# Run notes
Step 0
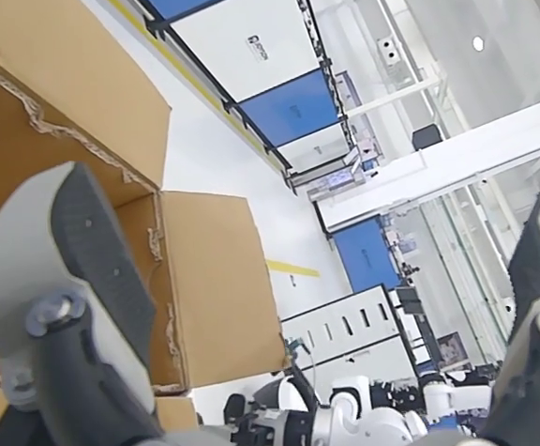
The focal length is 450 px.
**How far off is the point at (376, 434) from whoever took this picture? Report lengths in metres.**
0.57

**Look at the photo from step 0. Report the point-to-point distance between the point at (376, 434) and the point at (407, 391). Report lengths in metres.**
1.81

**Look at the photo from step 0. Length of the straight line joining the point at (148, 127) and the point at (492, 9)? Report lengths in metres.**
9.54

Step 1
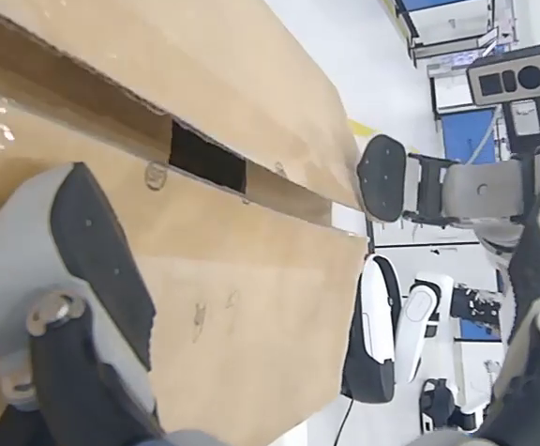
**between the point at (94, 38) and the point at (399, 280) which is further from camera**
point at (399, 280)

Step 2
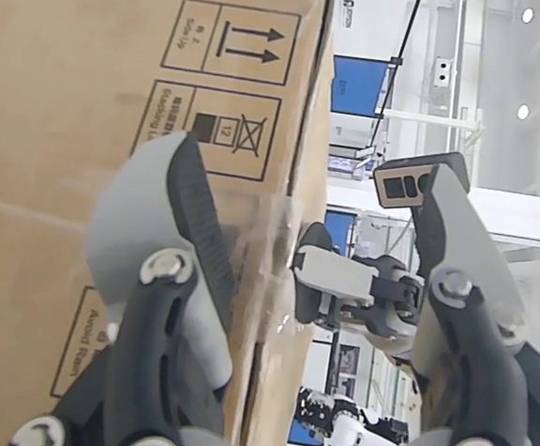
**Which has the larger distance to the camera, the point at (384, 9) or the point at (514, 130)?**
point at (514, 130)

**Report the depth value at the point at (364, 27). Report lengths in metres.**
3.56

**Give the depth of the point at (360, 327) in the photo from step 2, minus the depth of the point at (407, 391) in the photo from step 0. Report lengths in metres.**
-1.92

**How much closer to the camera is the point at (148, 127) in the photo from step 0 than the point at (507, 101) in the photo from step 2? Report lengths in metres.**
7.69

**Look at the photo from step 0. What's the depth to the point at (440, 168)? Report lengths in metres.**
7.75

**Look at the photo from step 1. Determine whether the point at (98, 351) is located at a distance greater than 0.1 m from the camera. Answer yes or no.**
no

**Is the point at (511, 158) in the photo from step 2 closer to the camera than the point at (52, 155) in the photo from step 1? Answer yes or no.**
no

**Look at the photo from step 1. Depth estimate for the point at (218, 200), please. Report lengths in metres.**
0.18

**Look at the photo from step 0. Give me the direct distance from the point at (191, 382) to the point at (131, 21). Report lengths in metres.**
2.85

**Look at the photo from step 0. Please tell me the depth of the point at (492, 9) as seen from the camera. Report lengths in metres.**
7.94

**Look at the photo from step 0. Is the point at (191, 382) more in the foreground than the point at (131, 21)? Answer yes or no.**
yes

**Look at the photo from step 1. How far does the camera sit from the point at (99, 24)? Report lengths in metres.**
0.11

